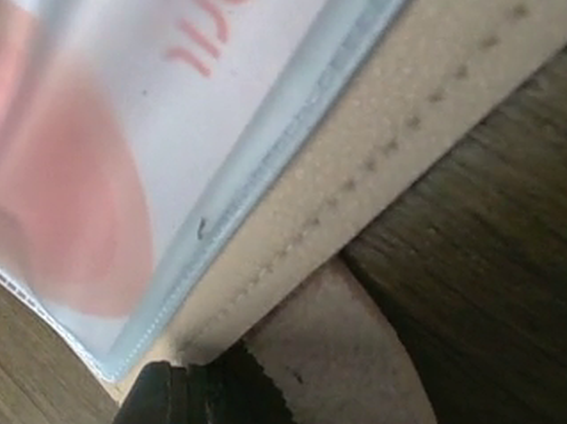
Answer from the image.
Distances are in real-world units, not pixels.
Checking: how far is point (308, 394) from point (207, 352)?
14 millimetres

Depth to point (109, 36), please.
66 millimetres

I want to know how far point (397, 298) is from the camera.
69 millimetres

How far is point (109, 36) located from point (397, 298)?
38 millimetres

